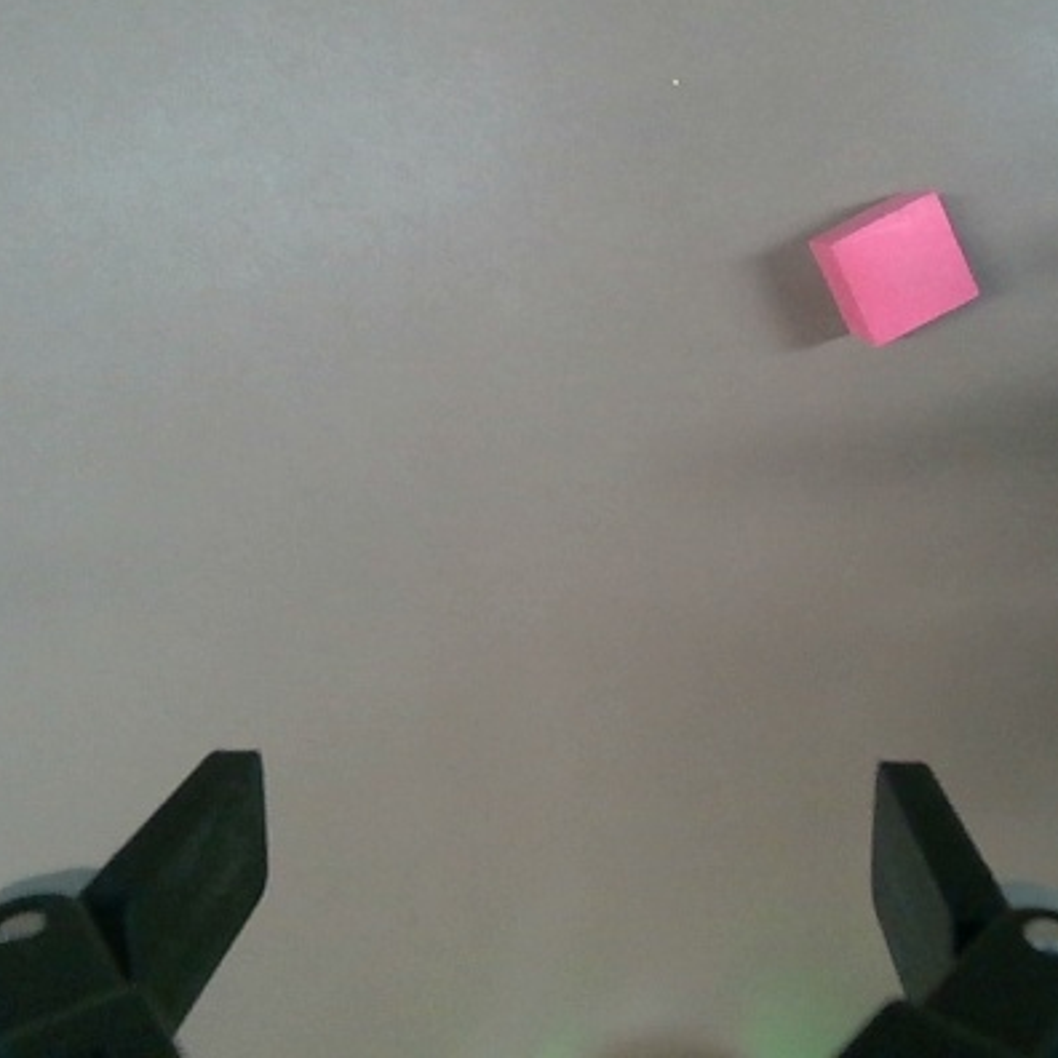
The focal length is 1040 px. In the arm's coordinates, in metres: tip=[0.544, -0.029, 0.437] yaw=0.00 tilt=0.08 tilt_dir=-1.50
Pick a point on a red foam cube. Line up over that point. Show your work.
Red foam cube: at (891, 263)
Going straight down, the gripper lands at: (614, 406)
Offset right in the image ~ 0.143 m
Offset up in the image ~ 0.081 m
Image right, in the arm's axes = (cos(yaw), sin(yaw)) = (cos(0.00), sin(0.00)) = (1.000, 0.000)
Image up, in the arm's axes = (-sin(yaw), cos(yaw)) = (0.000, 1.000)
Move = offset right * image right + offset up * image up = 0.143 * (1.000, 0.000) + 0.081 * (0.000, 1.000) = (0.143, 0.081) m
Target = tip + move = (0.544, -0.029) + (0.143, 0.081) = (0.687, 0.052) m
Length of the move = sqrt(0.143**2 + 0.081**2) = 0.164 m
Lined up before moving (within 0.02 m)? 0.164 >= 0.02, so no
